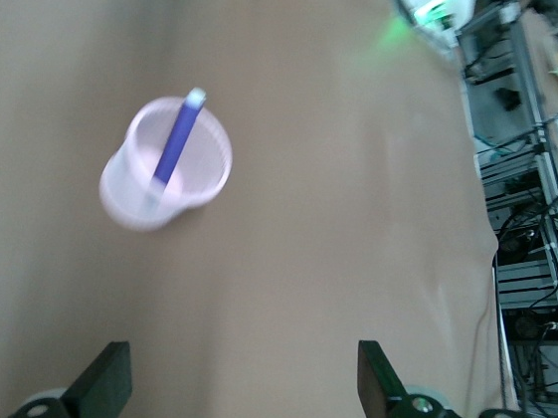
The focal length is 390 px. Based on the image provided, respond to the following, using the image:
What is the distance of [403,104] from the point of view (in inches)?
30.49

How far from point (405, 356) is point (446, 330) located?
0.392 ft

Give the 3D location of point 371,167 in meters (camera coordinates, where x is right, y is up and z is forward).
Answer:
(0.154, 0.069, 0.646)

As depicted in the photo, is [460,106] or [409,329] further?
[460,106]

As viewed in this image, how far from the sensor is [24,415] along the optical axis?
0.100 meters

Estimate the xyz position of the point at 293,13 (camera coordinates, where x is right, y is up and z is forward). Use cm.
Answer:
(2.5, 33.0, 64.3)

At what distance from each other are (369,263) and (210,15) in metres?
0.418

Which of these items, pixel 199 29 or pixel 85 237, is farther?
pixel 199 29

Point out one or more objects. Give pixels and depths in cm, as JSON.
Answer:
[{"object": "holder", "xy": [137, 209], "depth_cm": 34.8}, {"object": "pen", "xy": [175, 144], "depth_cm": 30.0}]

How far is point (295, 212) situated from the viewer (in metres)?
0.514

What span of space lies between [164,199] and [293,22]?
459mm

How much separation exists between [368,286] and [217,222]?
25.0 centimetres

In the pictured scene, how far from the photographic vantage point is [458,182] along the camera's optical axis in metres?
0.815

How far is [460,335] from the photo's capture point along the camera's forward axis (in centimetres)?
65.5

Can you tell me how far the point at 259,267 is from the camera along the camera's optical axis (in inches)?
17.85

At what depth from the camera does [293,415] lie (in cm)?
42.4

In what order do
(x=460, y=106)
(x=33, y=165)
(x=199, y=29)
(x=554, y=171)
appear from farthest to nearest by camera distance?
1. (x=554, y=171)
2. (x=460, y=106)
3. (x=199, y=29)
4. (x=33, y=165)

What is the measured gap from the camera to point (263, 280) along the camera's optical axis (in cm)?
45.2
